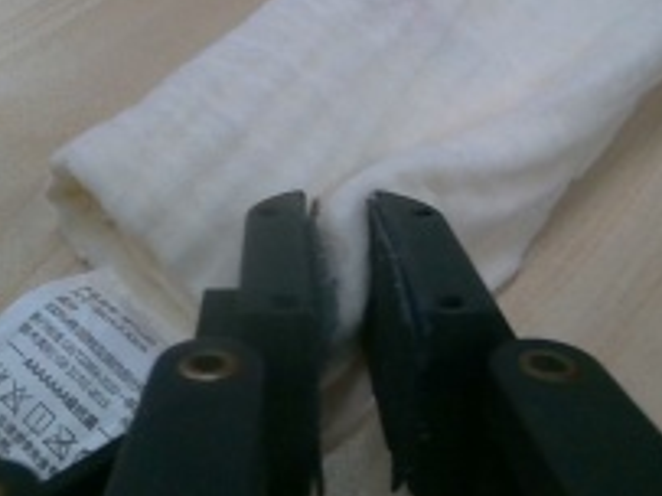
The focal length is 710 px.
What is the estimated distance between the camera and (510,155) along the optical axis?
122mm

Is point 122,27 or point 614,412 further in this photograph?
point 122,27

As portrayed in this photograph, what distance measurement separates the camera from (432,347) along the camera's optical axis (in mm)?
75

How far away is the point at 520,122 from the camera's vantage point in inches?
5.08

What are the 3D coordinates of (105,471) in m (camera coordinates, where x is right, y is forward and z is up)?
(-0.021, 0.065, -0.021)

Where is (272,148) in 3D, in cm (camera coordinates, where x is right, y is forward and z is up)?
(-1.0, 11.7, 1.7)

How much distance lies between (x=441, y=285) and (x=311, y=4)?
87 millimetres

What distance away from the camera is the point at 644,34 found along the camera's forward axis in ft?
0.500

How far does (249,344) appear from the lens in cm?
7.4

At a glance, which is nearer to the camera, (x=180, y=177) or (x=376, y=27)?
(x=180, y=177)

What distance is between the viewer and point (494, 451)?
73 millimetres

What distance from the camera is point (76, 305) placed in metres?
0.098

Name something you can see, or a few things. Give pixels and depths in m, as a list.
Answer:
- towel (461, 96): 0.135 m

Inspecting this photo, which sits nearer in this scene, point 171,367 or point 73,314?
point 171,367

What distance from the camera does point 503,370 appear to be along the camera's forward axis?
0.233 ft

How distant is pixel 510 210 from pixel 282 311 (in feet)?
0.189

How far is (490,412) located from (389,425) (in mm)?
18
